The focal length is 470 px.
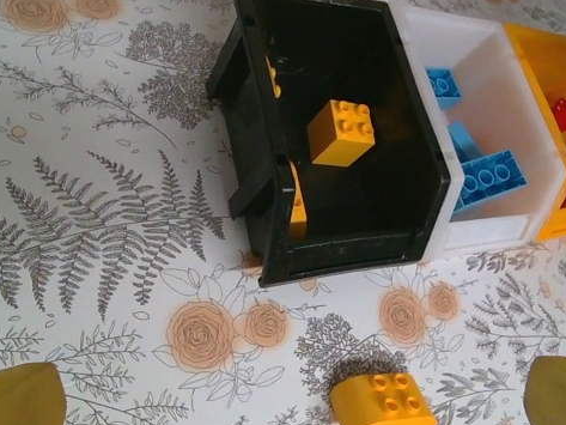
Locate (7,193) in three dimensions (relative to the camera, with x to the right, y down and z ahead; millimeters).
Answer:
(-153, -11, 258)

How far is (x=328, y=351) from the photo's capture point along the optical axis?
30.2cm

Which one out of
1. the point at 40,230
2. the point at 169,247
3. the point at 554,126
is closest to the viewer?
the point at 40,230

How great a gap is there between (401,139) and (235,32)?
130 millimetres

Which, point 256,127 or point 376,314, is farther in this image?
point 376,314

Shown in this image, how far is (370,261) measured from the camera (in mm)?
301

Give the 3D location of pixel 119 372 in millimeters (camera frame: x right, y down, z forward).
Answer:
(-88, 86, 248)

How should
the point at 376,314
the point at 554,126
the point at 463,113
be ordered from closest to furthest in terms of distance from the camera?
the point at 376,314
the point at 554,126
the point at 463,113

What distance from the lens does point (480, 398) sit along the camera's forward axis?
0.337 meters

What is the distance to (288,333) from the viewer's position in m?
0.295

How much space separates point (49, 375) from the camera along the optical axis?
90 mm

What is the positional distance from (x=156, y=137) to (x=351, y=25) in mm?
158

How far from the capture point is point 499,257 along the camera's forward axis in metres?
0.398

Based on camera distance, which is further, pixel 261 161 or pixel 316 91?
pixel 316 91

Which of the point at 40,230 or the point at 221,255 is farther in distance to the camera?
the point at 221,255

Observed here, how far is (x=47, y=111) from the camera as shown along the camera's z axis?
0.930ft

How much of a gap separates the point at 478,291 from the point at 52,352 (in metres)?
0.307

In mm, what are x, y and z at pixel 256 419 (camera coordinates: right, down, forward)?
(-15, 119, 268)

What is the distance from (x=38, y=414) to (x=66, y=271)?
0.185 metres

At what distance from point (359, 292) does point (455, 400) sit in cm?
10.2

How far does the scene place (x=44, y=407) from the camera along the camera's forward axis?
8.9 cm

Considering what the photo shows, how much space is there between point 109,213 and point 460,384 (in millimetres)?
268

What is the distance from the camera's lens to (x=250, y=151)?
0.285 m
